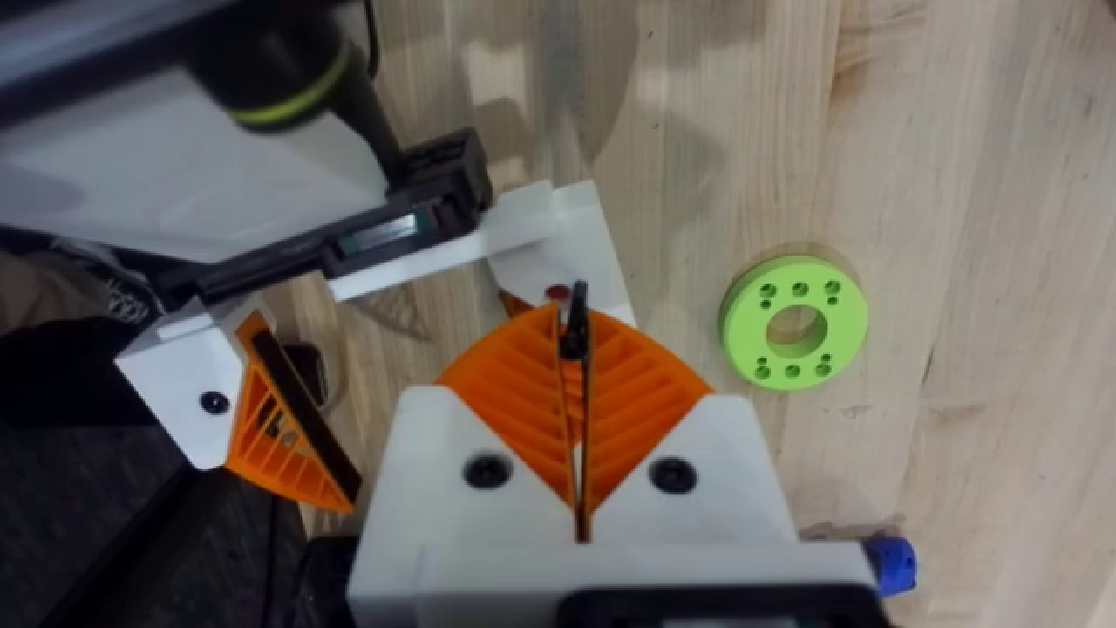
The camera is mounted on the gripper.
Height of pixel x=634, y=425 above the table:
0.265 m.
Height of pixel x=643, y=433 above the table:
0.268 m.
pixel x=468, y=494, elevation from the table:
0.286 m.
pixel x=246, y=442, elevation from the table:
0.174 m.
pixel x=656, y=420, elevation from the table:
0.265 m.
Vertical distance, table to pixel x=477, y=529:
0.292 m.
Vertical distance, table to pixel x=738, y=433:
0.270 m.
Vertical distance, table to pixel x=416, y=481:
0.284 m.
